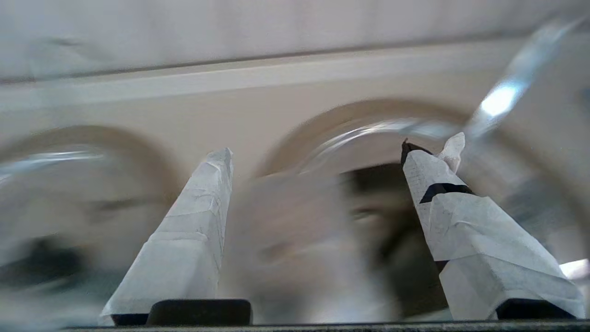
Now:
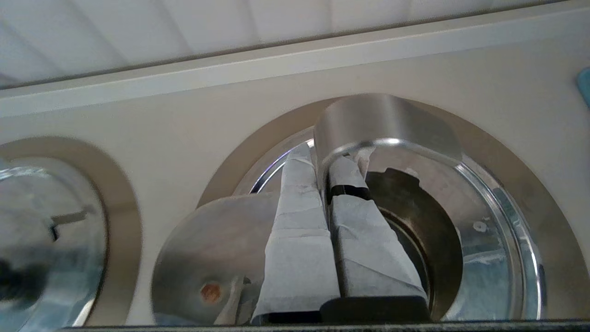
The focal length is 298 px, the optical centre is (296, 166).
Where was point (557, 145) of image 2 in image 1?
out of view
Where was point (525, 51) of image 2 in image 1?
[566, 62]
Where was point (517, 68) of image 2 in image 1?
[560, 77]
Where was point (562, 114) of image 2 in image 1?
out of view
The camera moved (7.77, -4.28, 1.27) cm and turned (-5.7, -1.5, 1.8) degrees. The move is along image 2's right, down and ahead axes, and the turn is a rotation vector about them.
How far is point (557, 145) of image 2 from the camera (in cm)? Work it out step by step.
In image 1: out of view, so can't triangulate
Estimated depth ≈ 26.3 cm
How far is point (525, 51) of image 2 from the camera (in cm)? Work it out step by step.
In image 1: (566, 62)
Lens distortion: small
Without the rotation = (566, 62) rotated by (5.7, 1.5, -1.8) degrees = (589, 15)
Disparity in x = 589 − 525 = 64 px
Pixels from centre = 589 − 296 = 293 px
Depth = (focal length × move right − pixels from centre × move ahead) / disparity = (298 × 7.77 − 293 × 1.27) / 64 = (2315.46 − 372.11) / 64 = 1943.35 / 64 = 30.4 cm
